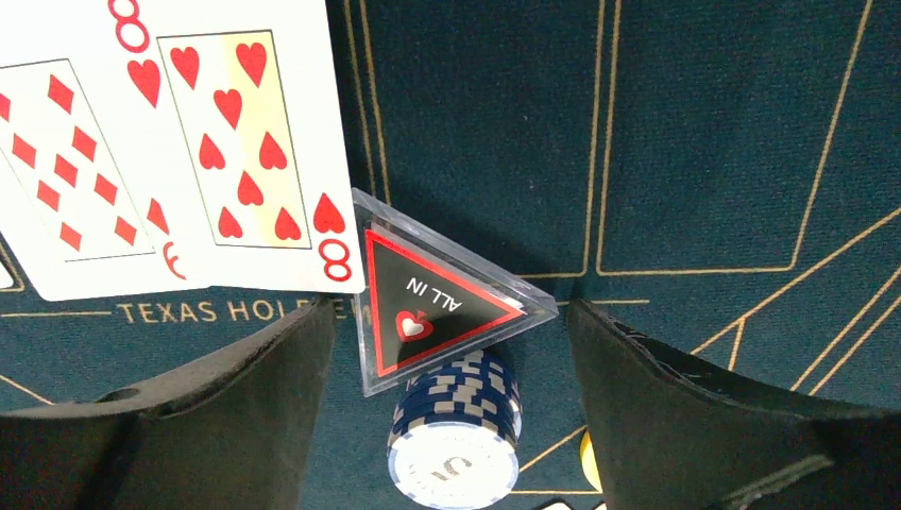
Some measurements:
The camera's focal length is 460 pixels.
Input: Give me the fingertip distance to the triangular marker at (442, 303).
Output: 10 mm from the fingertips.
